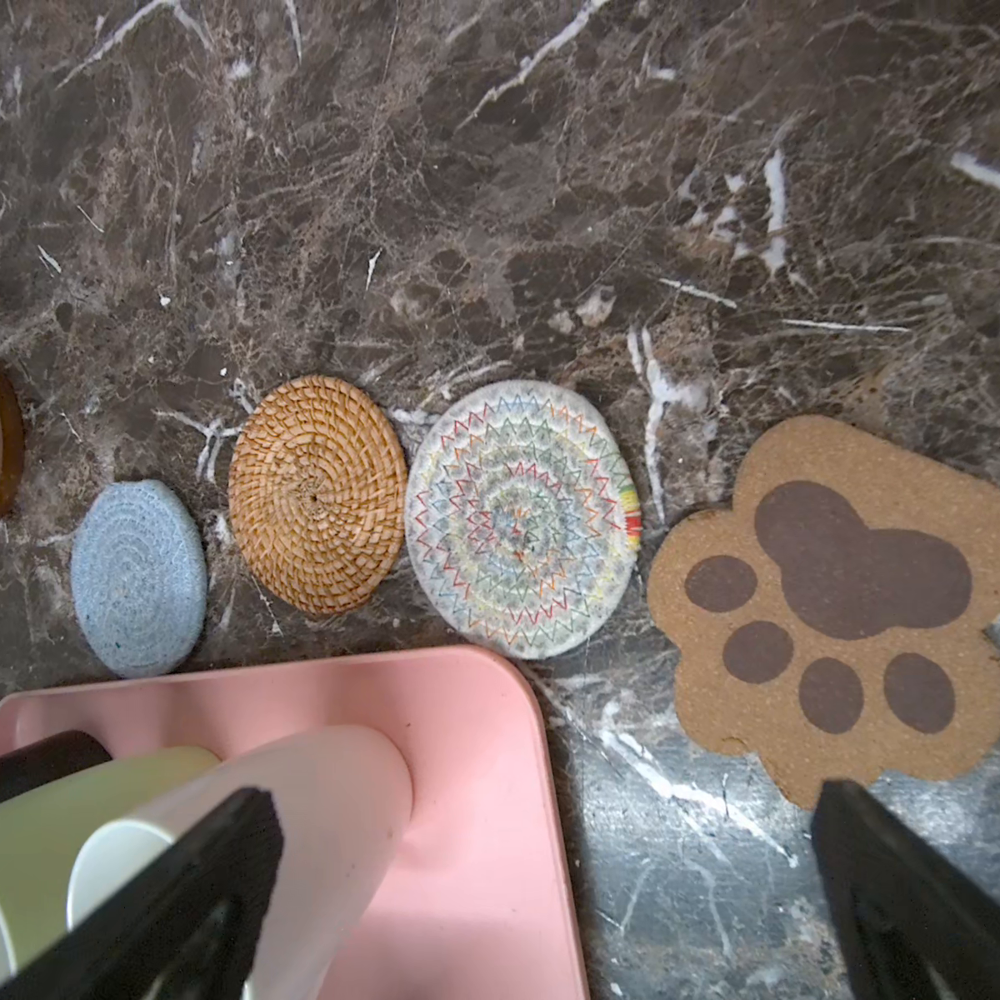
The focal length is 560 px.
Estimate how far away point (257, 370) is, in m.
0.285
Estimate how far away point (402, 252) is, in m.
0.252
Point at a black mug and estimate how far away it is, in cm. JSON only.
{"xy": [56, 758], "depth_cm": 31.7}
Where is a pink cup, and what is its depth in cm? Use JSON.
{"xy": [333, 772], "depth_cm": 22.4}
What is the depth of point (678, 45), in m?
0.209
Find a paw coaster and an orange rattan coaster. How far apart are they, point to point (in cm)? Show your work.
Paw coaster: pixel (827, 595), depth ~ 19.5 cm
Orange rattan coaster: pixel (317, 481), depth ~ 26.9 cm
Gap across the image ~ 21.2 cm
Depth gap = 26.9 - 19.5 = 7.4 cm
Total distance = sqrt(gap across the image**2 + depth gap**2) = sqrt(21.2**2 + 7.4**2) = 22.5 cm
